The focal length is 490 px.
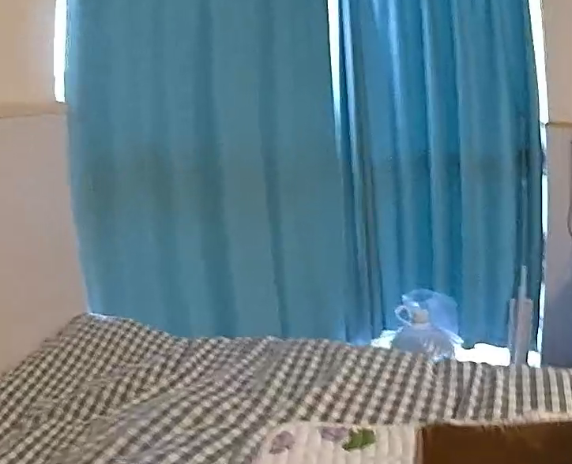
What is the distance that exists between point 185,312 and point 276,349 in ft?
2.187

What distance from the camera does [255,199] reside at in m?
1.569

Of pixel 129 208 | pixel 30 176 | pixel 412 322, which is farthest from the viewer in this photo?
pixel 412 322

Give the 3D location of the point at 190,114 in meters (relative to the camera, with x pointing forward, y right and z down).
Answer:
(1.315, -0.270, -0.331)

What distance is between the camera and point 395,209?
7.382ft

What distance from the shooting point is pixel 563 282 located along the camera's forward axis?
73.81 inches

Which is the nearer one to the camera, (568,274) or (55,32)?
(55,32)

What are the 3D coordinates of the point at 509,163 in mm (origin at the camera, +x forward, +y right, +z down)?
(2003, 973, -339)

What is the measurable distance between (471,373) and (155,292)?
87.1cm

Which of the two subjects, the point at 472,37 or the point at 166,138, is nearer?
the point at 166,138

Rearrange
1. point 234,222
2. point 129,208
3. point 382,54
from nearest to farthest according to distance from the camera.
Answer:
point 129,208 → point 234,222 → point 382,54

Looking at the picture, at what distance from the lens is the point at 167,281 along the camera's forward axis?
4.157 feet

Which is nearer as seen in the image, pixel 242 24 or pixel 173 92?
pixel 173 92

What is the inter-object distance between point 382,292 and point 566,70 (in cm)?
137.0

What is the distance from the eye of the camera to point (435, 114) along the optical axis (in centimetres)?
212.0

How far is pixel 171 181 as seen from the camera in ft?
4.157

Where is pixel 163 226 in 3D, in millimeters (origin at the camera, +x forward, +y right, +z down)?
(1247, -320, -21)

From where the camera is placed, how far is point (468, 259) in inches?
82.80

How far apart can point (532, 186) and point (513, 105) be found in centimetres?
38.1

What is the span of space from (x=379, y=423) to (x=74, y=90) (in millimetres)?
897

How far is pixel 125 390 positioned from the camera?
0.656 metres

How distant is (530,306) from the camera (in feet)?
6.458

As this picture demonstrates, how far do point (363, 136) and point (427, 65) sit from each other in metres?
0.456
